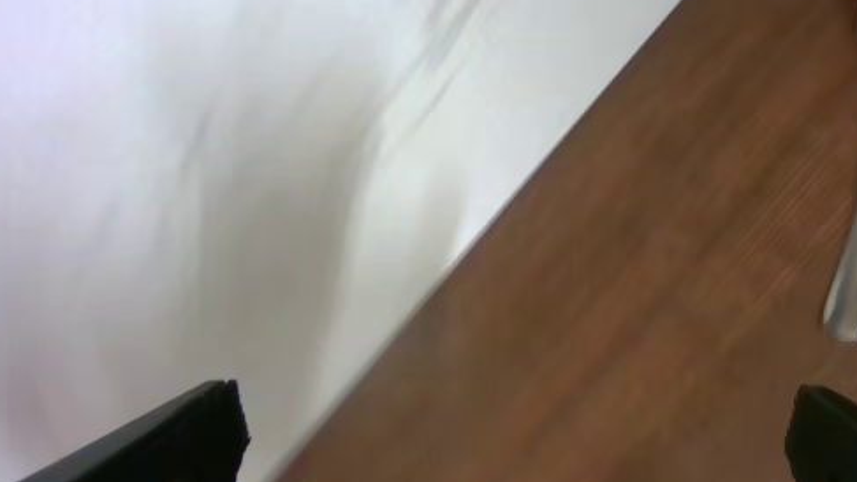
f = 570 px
Which side of the image centre has room free of the slim metal handle, right or left?
Answer: Left
Of the gripper's right or left sides in the wrist camera view, which one lacks the slim metal handle?
Answer: Left
